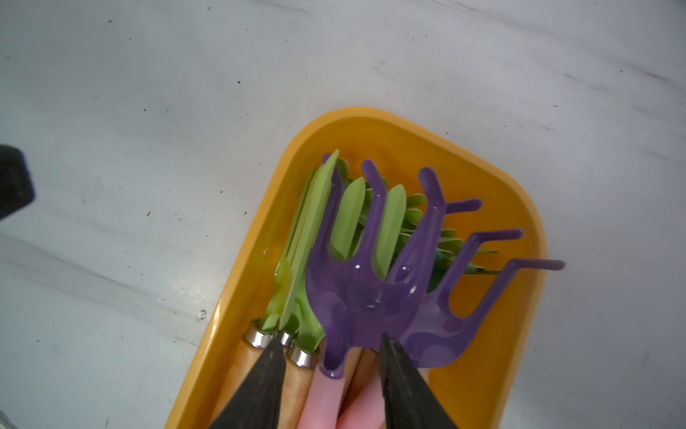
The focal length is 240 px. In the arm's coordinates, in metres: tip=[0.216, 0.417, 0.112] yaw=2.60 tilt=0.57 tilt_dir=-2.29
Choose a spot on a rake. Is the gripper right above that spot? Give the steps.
Rake: pixel (356, 293)
Spot straight below the gripper: (329, 321)
Error right in the image ≈ 0.014 m
Error up in the image ≈ 0.014 m
Image right, in the arm's axes = (cos(yaw), sin(yaw)) = (cos(2.60), sin(2.60)) = (-0.857, 0.516)
Image up, in the arm's axes = (-sin(yaw), cos(yaw)) = (-0.516, -0.857)
Move = error right * image right + error up * image up = 0.014 * (-0.857, 0.516) + 0.014 * (-0.516, -0.857) = (-0.019, -0.005) m
New position = tip + move = (0.216, 0.417) + (-0.019, -0.005) = (0.197, 0.412) m
Length of the move = sqrt((-0.019)^2 + (-0.005)^2) = 0.01965 m
Lined up (within 0.02 m)? 0.01965 < 0.02, so yes
